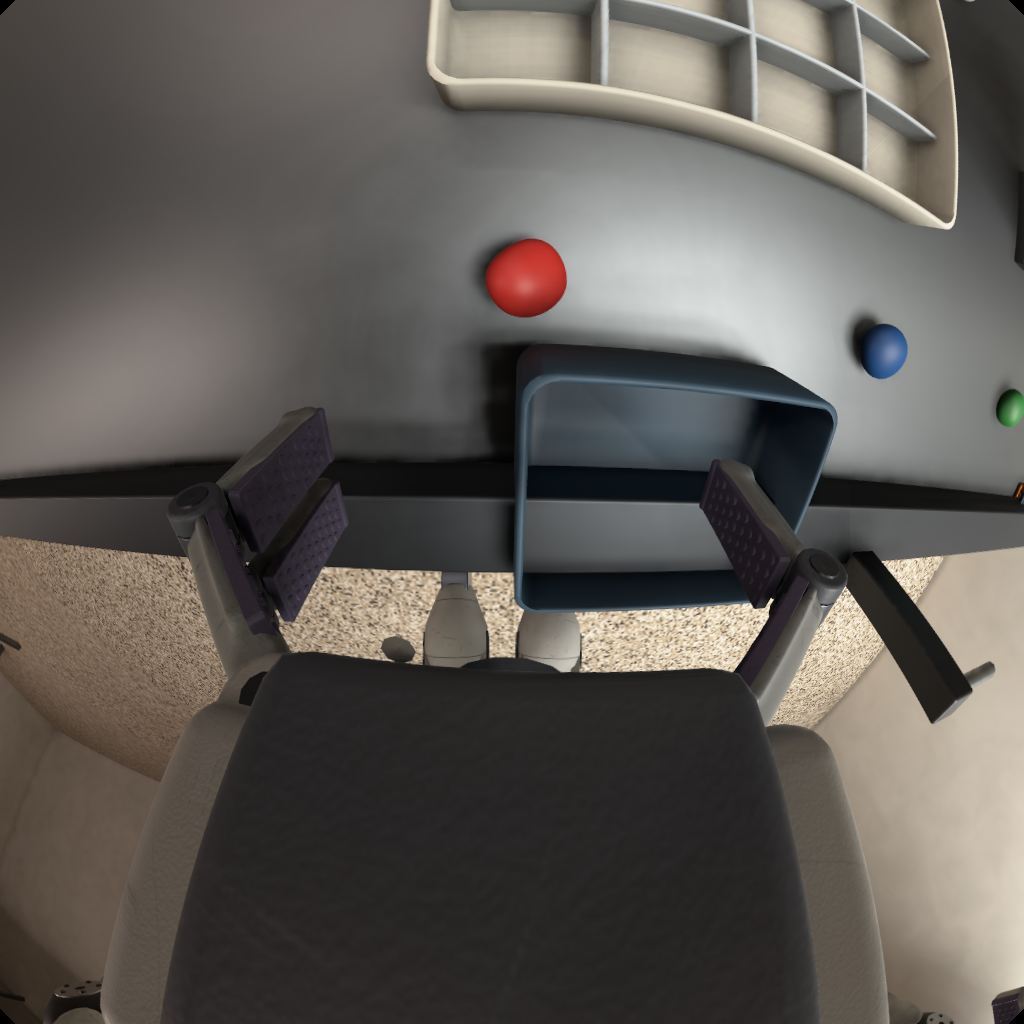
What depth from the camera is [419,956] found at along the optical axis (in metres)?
0.010

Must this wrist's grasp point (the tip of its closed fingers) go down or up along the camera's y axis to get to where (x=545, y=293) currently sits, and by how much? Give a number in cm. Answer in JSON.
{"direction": "up", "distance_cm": 6.3}

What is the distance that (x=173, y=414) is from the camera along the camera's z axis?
168 mm

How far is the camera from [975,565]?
1.182m

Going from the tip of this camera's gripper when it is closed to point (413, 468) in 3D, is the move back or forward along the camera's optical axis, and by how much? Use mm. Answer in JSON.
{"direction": "forward", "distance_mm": 50}

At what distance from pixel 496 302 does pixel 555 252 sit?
0.091 ft

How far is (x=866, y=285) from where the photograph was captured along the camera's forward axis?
134 mm

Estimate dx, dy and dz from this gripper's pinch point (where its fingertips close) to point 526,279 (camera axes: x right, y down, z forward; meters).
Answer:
(0.002, -0.065, -0.004)

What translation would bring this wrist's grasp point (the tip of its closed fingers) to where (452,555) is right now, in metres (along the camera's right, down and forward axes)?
(-0.028, 0.031, 0.048)

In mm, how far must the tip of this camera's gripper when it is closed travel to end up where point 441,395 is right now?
62

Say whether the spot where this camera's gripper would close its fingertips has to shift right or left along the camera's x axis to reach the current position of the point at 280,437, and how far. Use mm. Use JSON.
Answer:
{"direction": "left", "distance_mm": 64}

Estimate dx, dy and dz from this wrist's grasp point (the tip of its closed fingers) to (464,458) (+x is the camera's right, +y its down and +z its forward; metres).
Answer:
(-0.024, -0.012, 0.056)

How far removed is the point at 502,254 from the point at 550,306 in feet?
0.085

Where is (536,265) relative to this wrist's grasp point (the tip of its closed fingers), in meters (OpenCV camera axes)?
(0.005, -0.070, -0.005)

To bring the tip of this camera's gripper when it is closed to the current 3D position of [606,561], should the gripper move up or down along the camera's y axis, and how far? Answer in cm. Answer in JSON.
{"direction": "down", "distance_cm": 3.4}

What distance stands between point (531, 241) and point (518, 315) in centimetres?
2.7

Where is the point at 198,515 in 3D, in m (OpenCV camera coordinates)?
(-0.067, 0.001, 0.075)

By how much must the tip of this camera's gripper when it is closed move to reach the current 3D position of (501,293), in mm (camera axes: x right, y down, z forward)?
(-6, -62, 0)

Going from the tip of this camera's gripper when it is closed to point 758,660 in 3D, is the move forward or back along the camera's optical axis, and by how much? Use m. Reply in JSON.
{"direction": "back", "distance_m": 0.067}

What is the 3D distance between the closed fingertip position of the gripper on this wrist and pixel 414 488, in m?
0.055
